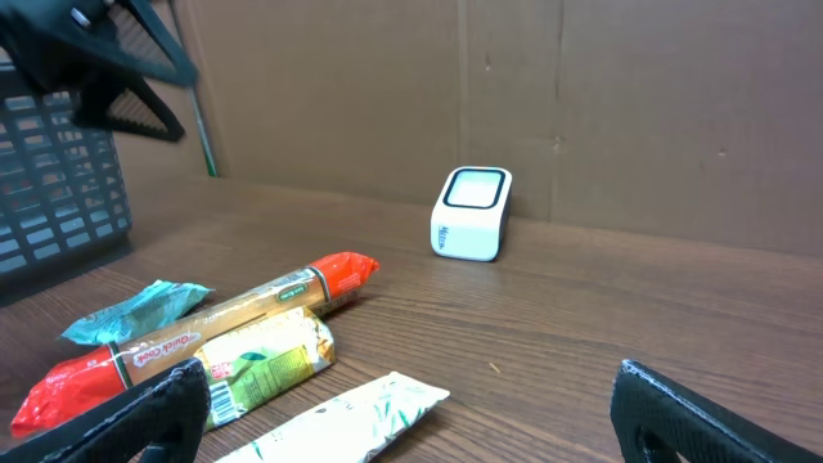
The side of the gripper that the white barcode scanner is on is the right.
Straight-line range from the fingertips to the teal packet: 0.428 m.
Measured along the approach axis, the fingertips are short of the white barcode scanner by 0.409 m.
